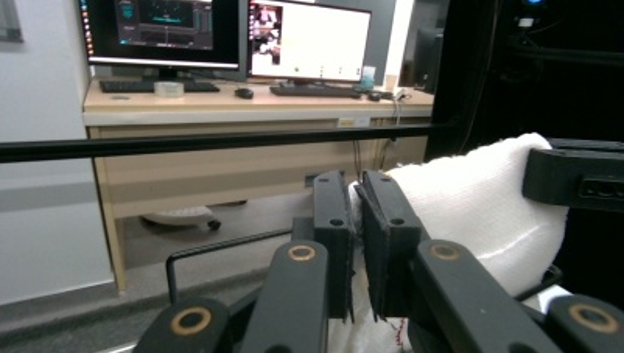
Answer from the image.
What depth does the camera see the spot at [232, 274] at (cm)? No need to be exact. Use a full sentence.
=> The distance from the camera to the spot at [232, 274] is 149 centimetres.
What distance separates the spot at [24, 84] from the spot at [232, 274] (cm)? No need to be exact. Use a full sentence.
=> The Euclidean distance from the spot at [24, 84] to the spot at [232, 274] measures 99 centimetres.
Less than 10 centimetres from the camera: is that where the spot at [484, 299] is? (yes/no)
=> yes
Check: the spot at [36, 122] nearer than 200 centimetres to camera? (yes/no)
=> yes
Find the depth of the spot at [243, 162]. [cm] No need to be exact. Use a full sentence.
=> The spot at [243, 162] sits 138 centimetres from the camera.
